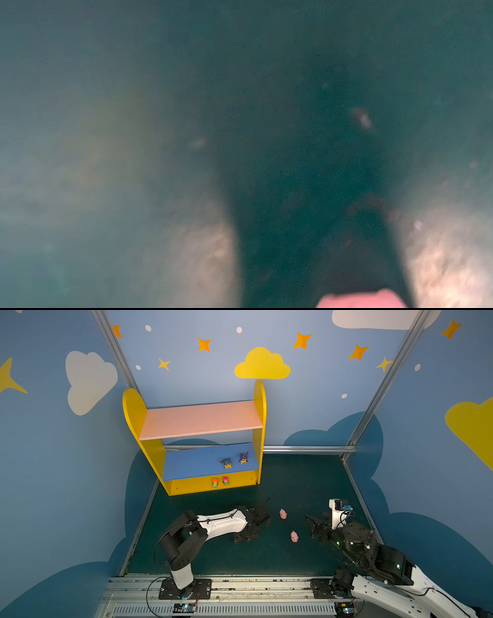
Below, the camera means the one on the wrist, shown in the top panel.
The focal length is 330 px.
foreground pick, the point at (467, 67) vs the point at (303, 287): The point at (467, 67)
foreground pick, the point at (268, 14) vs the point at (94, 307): The point at (268, 14)
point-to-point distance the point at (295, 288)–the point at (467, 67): 7.4 cm
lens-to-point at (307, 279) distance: 9.6 cm
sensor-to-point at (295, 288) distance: 9.7 cm
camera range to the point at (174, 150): 9.6 cm
